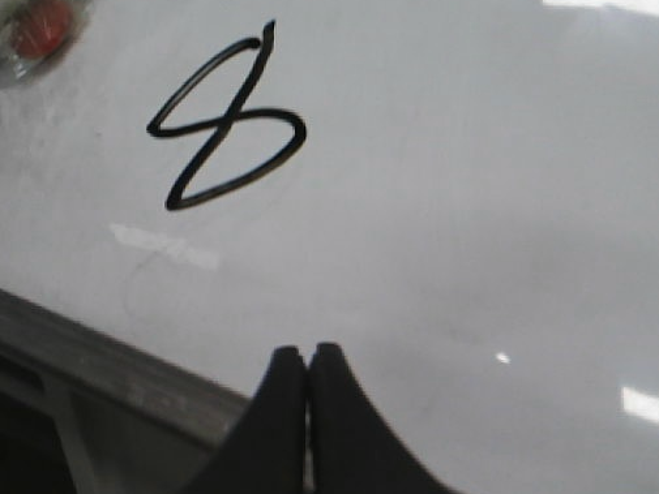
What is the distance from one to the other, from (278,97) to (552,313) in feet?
0.36

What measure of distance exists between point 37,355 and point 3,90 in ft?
0.37

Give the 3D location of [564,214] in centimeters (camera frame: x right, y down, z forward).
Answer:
(6.4, -0.9, 17.8)

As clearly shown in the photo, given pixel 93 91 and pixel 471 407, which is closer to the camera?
pixel 471 407

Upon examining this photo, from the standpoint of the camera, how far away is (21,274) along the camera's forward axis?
0.796 feet

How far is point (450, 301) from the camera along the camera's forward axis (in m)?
0.19

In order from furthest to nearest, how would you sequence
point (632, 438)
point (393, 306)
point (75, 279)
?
point (75, 279)
point (393, 306)
point (632, 438)

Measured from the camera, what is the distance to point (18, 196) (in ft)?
0.81

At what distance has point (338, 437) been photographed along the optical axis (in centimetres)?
8.3

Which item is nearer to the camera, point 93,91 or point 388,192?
point 388,192

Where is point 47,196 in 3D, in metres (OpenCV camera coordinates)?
(-0.109, -0.020, 0.243)

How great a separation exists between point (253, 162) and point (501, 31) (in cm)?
8.8

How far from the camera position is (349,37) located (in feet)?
0.68

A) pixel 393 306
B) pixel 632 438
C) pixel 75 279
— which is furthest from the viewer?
pixel 75 279

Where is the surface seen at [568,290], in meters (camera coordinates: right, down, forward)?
(0.064, 0.011, 0.175)

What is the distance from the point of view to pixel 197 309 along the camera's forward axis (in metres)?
0.21

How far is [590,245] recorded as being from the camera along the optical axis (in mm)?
175

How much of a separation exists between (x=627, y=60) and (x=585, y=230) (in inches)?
1.90

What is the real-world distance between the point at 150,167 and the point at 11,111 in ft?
0.25

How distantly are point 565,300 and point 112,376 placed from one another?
0.15 meters

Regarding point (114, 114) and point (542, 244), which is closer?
point (542, 244)

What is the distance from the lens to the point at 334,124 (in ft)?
0.67

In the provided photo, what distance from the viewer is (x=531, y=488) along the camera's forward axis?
0.17 m
